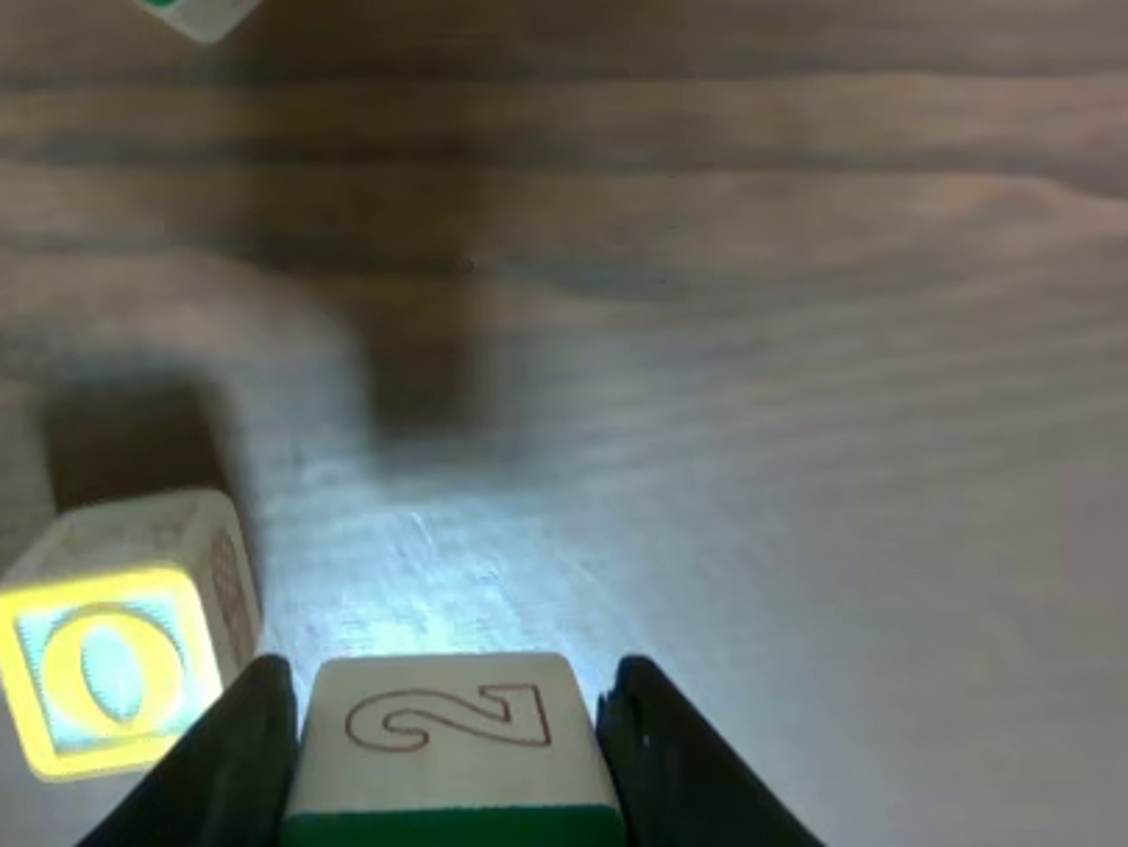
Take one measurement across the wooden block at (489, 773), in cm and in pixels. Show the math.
Physical size ≈ 2.7 cm
Edges: (299, 773), (608, 773)
Size in pixels = 608 − 299 = 309 px
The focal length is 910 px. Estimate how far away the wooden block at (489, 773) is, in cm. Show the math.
Distance = focal length × physical size / size in pixels = 910 × 2.7 / 309 = 8.0 cm
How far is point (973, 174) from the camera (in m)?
0.145
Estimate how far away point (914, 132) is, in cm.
14.3
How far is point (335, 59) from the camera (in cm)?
13.6
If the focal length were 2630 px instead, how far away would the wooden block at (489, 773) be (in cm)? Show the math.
Distance = focal length × physical size / size in pixels = 2630 × 2.7 / 309 = 23.0 cm
